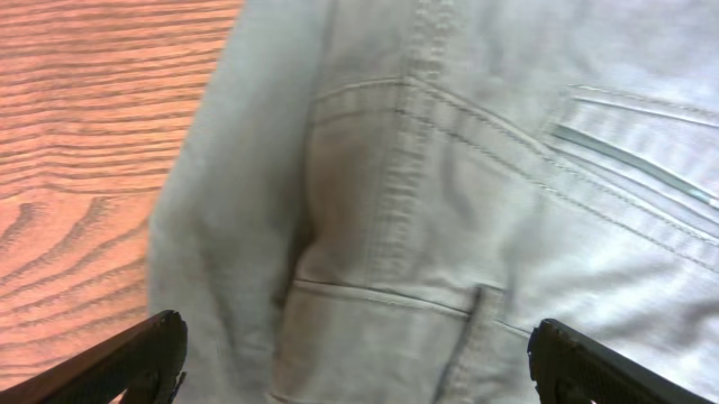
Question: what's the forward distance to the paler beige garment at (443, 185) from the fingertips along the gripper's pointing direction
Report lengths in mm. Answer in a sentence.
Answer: That'd be 62 millimetres.

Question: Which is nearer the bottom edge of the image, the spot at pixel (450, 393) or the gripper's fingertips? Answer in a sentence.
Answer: The spot at pixel (450, 393) is closer to the bottom edge than the gripper's fingertips.

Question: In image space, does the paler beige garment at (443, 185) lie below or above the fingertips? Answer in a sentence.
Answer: The paler beige garment at (443, 185) appears above the fingertips in the 2D image.

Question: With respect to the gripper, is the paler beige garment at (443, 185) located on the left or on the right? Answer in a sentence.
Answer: I'm going with right.

